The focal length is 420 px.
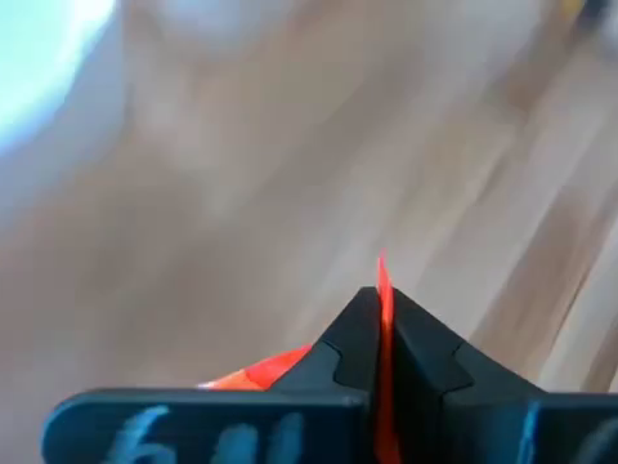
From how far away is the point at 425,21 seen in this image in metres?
0.256

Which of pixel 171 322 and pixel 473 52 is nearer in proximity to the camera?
pixel 171 322

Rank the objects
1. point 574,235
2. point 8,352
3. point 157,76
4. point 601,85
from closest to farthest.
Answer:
point 8,352 → point 157,76 → point 574,235 → point 601,85

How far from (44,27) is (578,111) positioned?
0.312 meters

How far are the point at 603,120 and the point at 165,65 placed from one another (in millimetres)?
283

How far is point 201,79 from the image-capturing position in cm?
20.9

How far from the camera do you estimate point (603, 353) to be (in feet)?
0.742

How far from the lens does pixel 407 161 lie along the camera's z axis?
0.227 metres

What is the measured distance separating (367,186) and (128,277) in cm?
12.0

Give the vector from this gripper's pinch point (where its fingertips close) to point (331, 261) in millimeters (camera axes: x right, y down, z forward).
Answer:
(-8, -6, 94)

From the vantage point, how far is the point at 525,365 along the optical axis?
21.3cm

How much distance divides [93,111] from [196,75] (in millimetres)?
49

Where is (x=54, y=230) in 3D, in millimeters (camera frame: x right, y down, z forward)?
(-103, -1, 178)

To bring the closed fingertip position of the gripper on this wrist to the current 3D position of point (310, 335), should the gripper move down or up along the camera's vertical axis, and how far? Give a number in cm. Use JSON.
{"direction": "down", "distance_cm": 2.7}

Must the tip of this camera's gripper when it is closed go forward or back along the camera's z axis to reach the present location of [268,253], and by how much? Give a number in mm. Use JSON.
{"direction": "forward", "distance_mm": 88}

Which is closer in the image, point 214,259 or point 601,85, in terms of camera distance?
point 214,259

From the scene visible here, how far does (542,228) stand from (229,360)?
0.191 meters

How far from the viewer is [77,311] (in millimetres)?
172

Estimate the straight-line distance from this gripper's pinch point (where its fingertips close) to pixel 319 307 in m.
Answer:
0.090

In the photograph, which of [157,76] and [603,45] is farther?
[603,45]

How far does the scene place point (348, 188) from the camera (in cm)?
21.4

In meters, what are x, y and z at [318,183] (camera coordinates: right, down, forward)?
(0.005, -0.024, 0.211)

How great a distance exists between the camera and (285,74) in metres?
0.222

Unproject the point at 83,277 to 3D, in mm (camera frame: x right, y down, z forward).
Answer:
(-91, 19, 176)

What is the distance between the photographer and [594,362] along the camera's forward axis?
0.223m

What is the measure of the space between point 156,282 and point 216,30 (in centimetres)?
13.0

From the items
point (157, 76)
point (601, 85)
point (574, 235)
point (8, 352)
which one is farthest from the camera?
point (601, 85)
